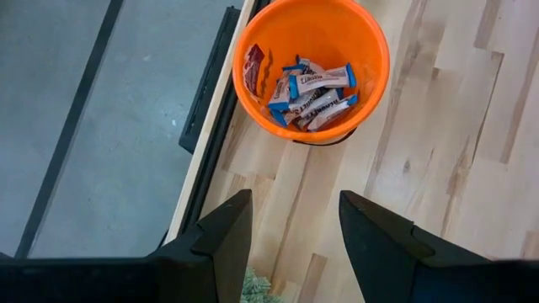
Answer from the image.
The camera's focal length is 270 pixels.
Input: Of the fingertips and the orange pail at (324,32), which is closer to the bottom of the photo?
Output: The fingertips.
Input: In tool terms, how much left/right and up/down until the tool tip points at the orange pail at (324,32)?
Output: Right 0.057 meters, up 0.083 meters.
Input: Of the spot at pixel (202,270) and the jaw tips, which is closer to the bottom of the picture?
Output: The spot at pixel (202,270).
